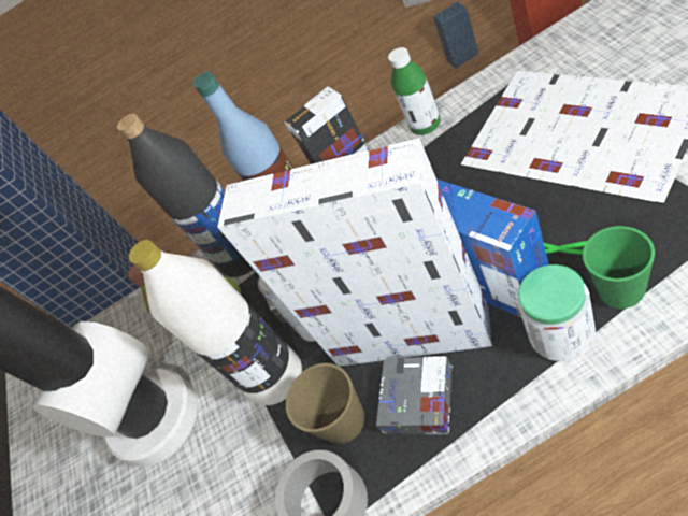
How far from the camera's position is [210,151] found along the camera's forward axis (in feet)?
8.918

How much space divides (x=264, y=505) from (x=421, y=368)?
0.261m

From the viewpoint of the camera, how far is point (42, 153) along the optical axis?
79.39 inches

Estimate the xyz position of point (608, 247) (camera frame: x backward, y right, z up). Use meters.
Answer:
(-0.778, 0.317, 0.012)

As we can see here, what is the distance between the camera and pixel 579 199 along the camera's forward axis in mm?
896

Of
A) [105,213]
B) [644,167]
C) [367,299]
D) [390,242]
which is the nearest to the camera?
[390,242]

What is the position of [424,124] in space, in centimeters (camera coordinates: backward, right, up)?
(-106.5, 13.1, 21.9)

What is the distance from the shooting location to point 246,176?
0.960m

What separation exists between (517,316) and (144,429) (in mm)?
523

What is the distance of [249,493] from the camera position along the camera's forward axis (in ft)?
2.727

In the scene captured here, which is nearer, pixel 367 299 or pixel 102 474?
pixel 367 299

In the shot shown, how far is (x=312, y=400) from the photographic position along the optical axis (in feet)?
2.735

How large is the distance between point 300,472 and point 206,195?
0.406 metres

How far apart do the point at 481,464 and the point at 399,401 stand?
11.9 centimetres

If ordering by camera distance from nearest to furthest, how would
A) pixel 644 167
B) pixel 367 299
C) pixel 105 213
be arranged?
pixel 367 299 → pixel 644 167 → pixel 105 213

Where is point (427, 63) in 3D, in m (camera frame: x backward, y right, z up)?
(-2.506, 0.320, 0.746)

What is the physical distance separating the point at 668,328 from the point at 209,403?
0.611m

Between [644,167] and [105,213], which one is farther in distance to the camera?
[105,213]

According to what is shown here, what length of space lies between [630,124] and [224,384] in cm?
69.6

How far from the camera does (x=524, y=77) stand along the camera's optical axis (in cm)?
107.1

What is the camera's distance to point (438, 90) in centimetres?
239.4

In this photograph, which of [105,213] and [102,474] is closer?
[102,474]

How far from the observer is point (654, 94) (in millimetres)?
951
